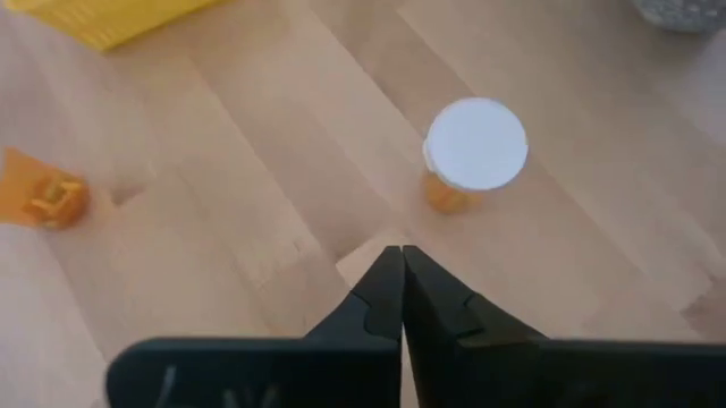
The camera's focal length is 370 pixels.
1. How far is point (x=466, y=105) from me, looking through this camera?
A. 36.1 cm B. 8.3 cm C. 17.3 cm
C
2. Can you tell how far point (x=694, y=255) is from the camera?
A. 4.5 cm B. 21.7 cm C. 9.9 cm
B
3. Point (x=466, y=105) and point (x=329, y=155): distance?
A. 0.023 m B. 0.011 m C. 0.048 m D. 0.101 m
D
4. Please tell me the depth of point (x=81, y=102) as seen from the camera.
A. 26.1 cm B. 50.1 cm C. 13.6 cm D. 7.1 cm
A
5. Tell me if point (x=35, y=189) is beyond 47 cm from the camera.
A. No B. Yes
A
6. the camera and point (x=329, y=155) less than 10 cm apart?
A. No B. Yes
A
